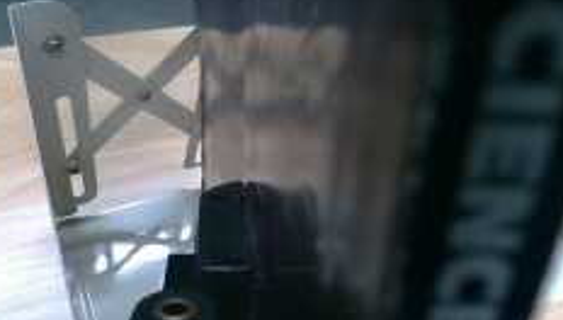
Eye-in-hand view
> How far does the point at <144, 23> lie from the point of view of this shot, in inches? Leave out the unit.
49.2
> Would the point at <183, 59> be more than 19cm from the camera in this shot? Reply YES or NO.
YES
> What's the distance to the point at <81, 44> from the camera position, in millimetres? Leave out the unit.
206
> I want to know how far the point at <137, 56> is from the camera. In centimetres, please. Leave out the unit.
38.8
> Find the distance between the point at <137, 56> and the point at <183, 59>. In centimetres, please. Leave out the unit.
16.0
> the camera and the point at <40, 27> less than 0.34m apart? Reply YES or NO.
YES
